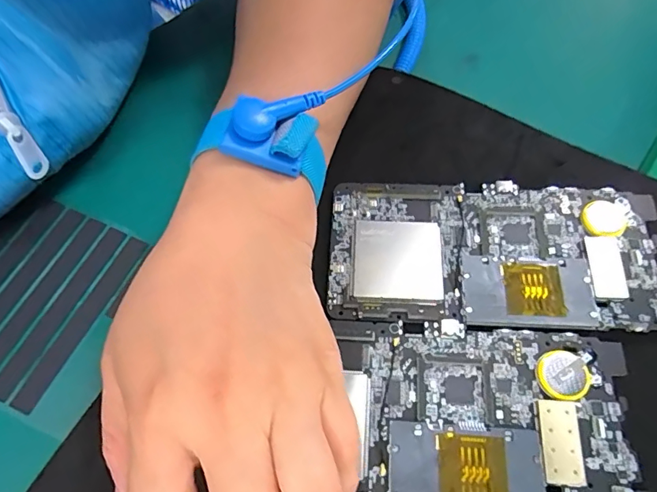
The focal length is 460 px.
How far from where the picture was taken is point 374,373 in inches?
7.71

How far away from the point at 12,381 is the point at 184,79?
182 millimetres

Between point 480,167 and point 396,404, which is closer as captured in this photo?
point 396,404

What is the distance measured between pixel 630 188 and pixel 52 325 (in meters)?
0.287

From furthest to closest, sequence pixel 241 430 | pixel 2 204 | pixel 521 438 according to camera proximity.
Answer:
pixel 2 204 > pixel 521 438 > pixel 241 430

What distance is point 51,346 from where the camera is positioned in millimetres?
214

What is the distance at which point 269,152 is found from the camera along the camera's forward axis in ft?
0.586

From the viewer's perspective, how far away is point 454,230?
0.224m

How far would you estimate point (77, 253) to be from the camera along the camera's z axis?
0.766ft

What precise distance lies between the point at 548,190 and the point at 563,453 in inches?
4.80

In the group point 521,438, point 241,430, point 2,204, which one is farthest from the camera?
point 2,204

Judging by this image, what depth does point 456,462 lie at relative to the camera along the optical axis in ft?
0.578

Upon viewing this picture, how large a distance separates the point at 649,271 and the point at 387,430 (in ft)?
0.458

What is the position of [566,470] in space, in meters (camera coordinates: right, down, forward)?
(0.089, 0.084, 0.172)

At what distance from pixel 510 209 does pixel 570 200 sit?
0.029 metres

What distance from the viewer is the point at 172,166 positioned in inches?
10.09

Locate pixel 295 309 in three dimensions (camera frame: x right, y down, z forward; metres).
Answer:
(-0.012, 0.023, 0.168)

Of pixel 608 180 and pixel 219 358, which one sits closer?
pixel 219 358

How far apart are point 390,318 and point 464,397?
45 millimetres

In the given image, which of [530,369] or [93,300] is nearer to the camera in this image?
[530,369]

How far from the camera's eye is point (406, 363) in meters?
0.197

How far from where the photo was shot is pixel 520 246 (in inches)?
8.61

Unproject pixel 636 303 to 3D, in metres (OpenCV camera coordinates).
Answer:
(0.136, 0.026, 0.203)
